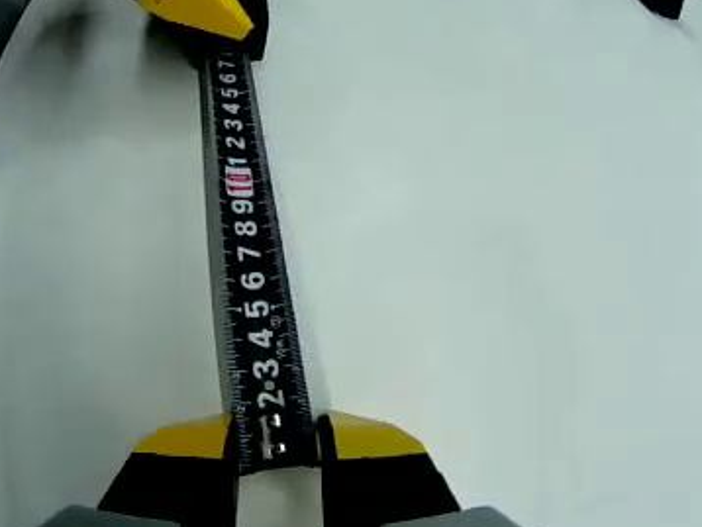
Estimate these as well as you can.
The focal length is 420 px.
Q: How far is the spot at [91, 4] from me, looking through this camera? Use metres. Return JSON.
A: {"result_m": 0.198}
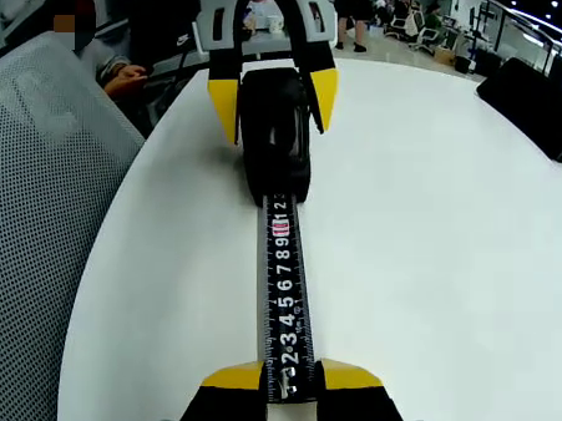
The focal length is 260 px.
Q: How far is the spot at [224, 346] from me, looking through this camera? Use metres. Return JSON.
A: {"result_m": 0.125}
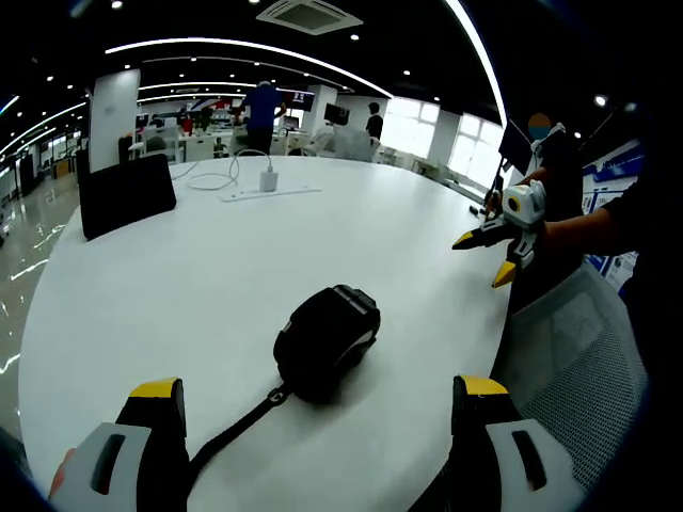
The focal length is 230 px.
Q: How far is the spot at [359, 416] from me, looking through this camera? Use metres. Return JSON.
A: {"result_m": 0.165}
